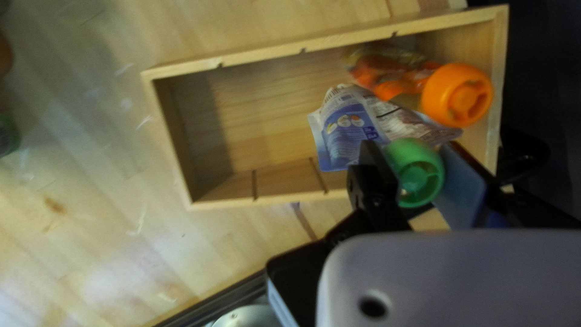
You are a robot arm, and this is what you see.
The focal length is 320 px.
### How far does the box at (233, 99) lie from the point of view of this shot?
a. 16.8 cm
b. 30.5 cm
b

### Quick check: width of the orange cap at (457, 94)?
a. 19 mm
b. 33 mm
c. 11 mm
b

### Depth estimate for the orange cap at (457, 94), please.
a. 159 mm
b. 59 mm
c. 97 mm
a

